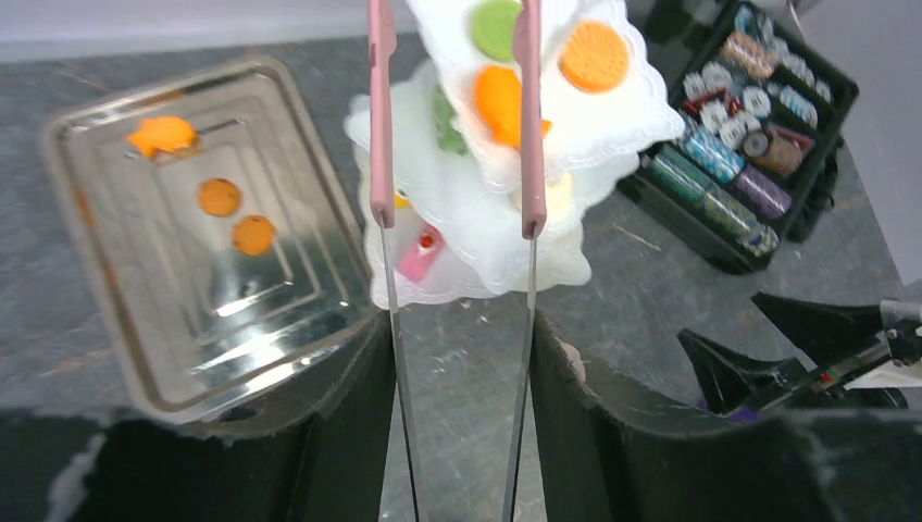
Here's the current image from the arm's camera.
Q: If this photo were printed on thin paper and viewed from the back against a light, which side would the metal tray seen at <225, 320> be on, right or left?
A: right
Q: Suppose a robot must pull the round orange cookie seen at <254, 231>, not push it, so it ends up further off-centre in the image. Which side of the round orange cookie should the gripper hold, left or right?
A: left
